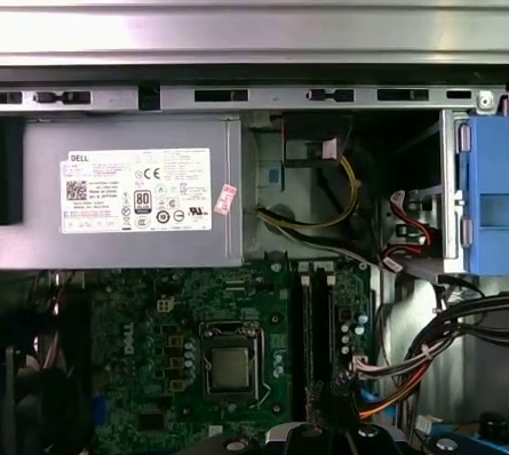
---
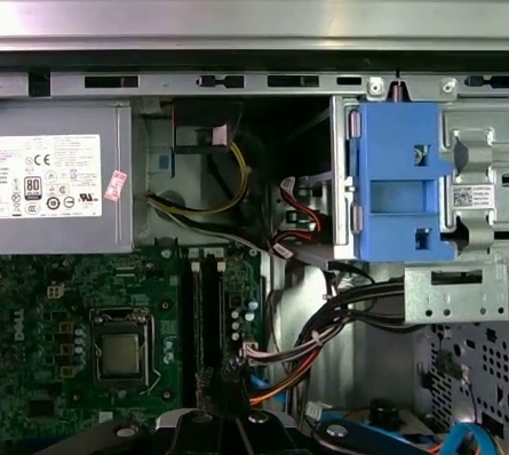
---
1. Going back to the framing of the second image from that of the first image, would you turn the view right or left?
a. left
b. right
b.
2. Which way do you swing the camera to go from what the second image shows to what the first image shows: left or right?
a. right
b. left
b.
